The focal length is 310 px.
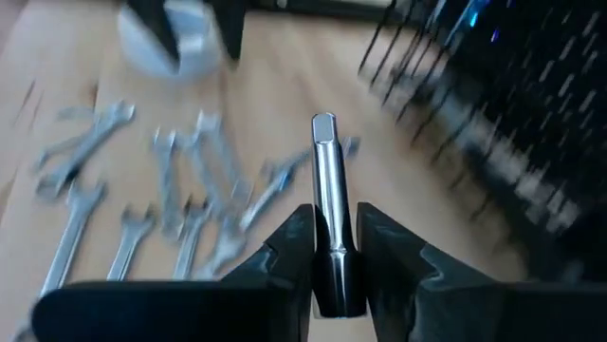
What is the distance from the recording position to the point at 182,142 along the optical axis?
285 mm

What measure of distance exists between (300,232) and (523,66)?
0.397m

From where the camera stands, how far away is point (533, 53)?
0.343 m

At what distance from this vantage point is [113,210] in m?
0.229

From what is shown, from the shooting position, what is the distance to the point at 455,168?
0.354 metres

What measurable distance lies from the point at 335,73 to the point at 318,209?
1.190ft

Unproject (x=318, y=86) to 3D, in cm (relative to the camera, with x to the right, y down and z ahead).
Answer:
(2.1, -10.6, 39.9)

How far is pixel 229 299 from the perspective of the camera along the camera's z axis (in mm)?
34

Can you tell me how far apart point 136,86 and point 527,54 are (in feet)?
1.429

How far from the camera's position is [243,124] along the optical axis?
0.321 m

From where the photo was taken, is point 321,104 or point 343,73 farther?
point 343,73

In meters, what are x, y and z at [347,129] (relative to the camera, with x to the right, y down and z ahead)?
(0.053, -0.045, 0.356)

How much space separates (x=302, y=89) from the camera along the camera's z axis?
1.267ft

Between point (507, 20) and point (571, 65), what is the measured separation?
3.42 inches

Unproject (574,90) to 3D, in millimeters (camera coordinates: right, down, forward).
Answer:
(283, -81, 316)

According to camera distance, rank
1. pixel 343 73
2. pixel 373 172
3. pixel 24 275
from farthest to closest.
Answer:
pixel 343 73 → pixel 373 172 → pixel 24 275

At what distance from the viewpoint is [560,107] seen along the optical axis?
32.7 centimetres

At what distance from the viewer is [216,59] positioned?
368 mm

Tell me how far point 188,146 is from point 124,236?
9.7cm

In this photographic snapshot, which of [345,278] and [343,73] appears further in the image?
[343,73]

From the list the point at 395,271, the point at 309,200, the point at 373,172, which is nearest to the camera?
the point at 395,271

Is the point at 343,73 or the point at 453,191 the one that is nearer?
the point at 453,191

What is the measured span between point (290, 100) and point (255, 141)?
8.5 cm
